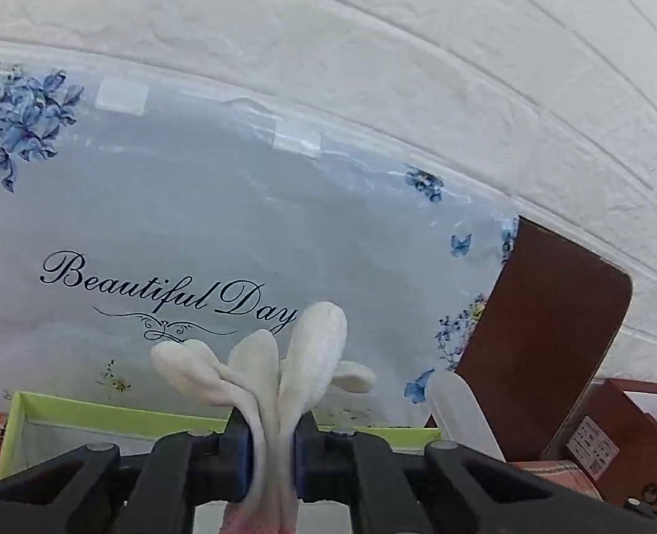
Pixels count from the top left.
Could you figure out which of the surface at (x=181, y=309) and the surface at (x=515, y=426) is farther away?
The surface at (x=515, y=426)

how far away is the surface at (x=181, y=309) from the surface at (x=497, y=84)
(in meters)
Approximately 0.273 m

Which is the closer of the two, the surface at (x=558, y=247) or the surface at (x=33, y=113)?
The surface at (x=33, y=113)

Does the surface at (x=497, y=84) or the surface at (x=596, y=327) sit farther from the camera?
The surface at (x=596, y=327)

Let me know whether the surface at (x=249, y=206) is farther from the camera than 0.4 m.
No

